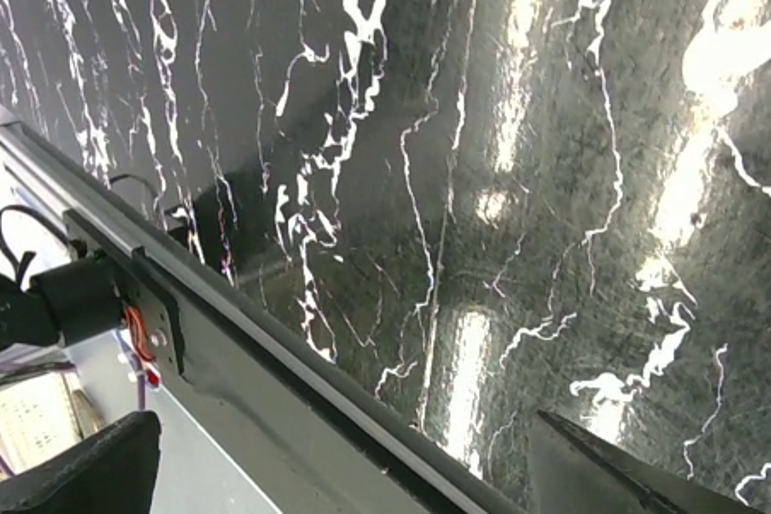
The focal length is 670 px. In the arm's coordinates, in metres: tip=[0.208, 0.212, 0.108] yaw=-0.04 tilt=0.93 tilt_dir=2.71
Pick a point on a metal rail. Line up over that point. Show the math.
Metal rail: pixel (309, 415)
Spot straight below the gripper: (597, 290)
Error right in the picture ≈ -0.158 m
Error up in the picture ≈ -0.145 m
Picture right, in the arm's axes = (cos(yaw), sin(yaw)) = (cos(-0.04), sin(-0.04)) = (0.999, -0.040)
Picture up, in the arm's axes = (-sin(yaw), cos(yaw)) = (0.040, 0.999)
Move = error right × picture right + error up × picture up = -0.158 × (0.999, -0.040) + (-0.145) × (0.040, 0.999) = (-0.164, -0.139) m
Goal = tip + move = (0.208, 0.212) + (-0.164, -0.139) = (0.044, 0.073) m
Distance to move = √((-0.164)² + (-0.139)²) = 0.215 m
Lined up before moving (within 0.02 m)? 0.215 ≥ 0.02, so no
